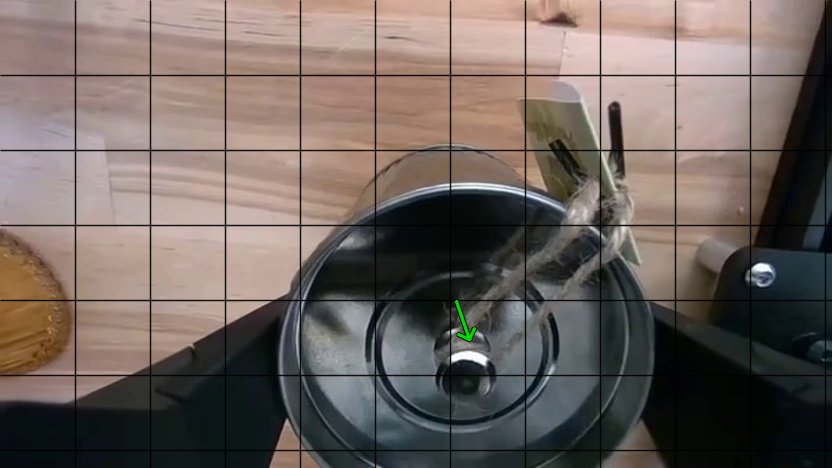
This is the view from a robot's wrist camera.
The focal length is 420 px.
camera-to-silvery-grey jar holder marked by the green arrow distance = 8 centimetres.
